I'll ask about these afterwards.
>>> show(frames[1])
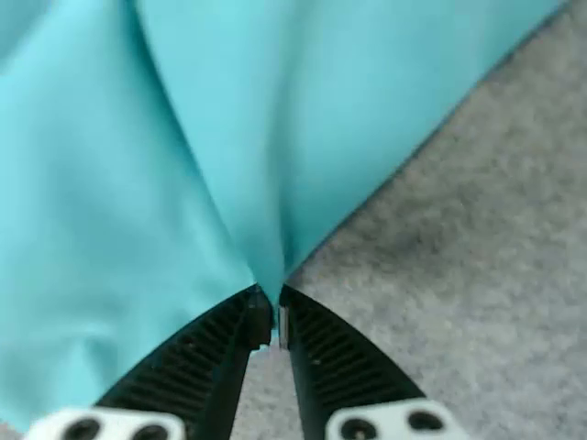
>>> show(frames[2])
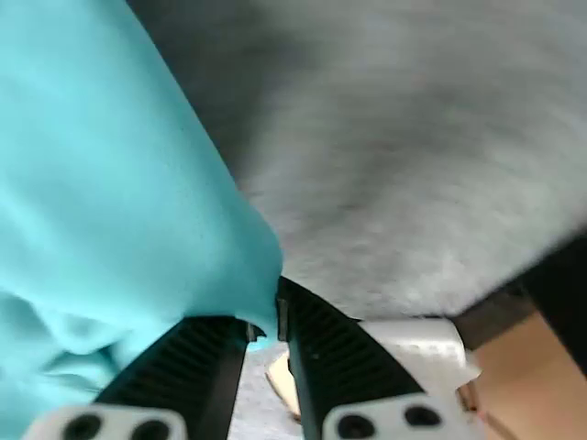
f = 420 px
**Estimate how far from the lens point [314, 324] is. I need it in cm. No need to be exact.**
11 centimetres.

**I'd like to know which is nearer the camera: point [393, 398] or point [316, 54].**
Point [393, 398].

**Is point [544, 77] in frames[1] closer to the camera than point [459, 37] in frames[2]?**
Yes.

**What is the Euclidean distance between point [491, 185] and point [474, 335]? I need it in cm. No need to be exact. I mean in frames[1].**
5 centimetres.

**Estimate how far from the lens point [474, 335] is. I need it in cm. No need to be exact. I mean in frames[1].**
14 centimetres.

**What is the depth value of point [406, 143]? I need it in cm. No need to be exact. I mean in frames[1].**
11 centimetres.

